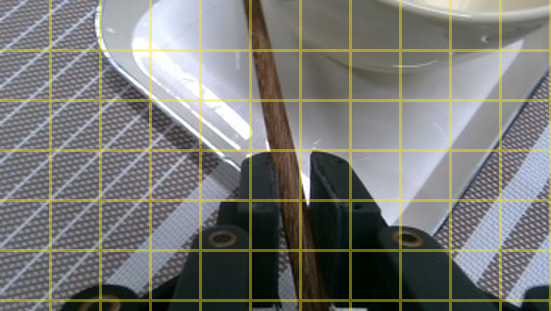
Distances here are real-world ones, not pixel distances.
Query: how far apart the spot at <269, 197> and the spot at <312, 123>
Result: ~68 mm.
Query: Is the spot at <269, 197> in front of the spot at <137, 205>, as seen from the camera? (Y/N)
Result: Y.
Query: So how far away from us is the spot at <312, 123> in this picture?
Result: ~144 mm.
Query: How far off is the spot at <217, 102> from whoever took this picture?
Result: ~144 mm.
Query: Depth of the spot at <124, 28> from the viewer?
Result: ~143 mm.
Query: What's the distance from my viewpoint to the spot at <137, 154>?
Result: ~137 mm.
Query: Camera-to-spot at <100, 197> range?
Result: ~132 mm.
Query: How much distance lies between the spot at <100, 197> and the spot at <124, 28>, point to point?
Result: ~69 mm.
